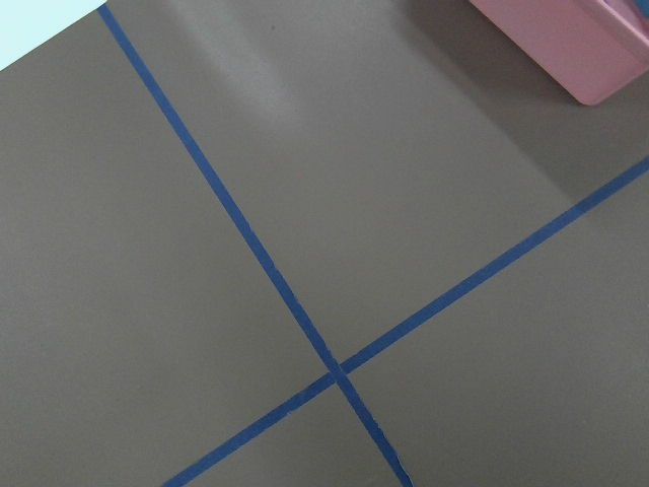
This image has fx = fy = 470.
> does the spot at x=212, y=349 exceed 25 cm in distance from the camera
(Y/N)
Y
> How far is the spot at x=333, y=100 from where the picture was taken (centimetres)? Round it.
Depth: 42 cm.
> Checking: how far is the spot at x=59, y=56 from my camera right now (centimetres)? Round it.
I'd say 44 cm.
> What distance separates the spot at x=42, y=311 from the spot at x=333, y=100 (centimetres)? Round it.
It comes to 31 cm.
> Please report the distance between the lens and the spot at x=20, y=201. Use centimetres. Round it.
Somewhere near 42 cm.
